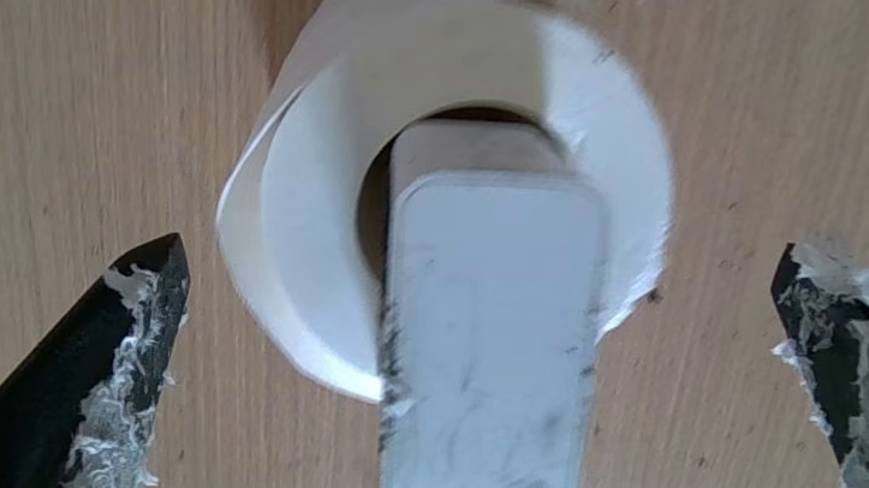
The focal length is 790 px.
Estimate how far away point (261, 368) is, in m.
0.277
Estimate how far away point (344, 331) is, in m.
0.165
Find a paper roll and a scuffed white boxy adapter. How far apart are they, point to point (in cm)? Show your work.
Paper roll: at (429, 40), depth ≈ 14.7 cm
Scuffed white boxy adapter: at (498, 218), depth ≈ 11.4 cm
Gap across the image ≈ 3.8 cm
Depth gap = 14.7 − 11.4 = 3.3 cm
Distance = √(gap across the image² + depth gap²) = √(3.8² + 3.3²) = 5.0 cm
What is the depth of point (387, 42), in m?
0.147
